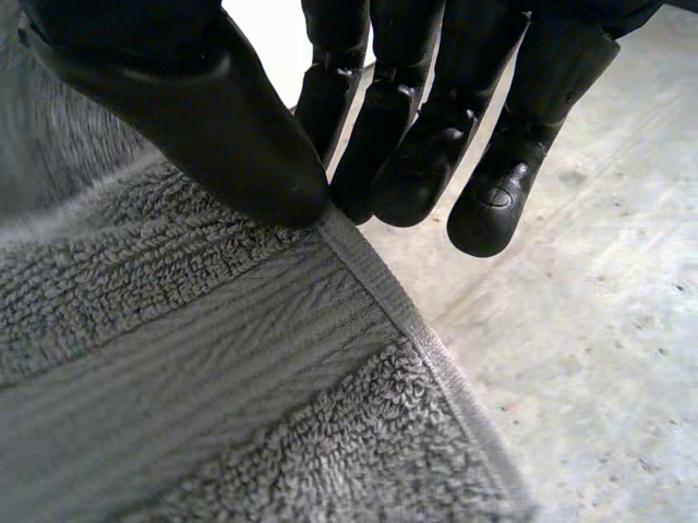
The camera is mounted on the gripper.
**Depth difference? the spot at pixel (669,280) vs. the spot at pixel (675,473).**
15.1 centimetres

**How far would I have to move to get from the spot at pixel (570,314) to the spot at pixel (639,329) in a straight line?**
9.3 centimetres

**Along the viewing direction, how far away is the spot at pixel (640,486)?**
50.0 centimetres

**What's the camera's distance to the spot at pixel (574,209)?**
75.0 centimetres

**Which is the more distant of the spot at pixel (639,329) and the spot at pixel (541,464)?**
The spot at pixel (639,329)

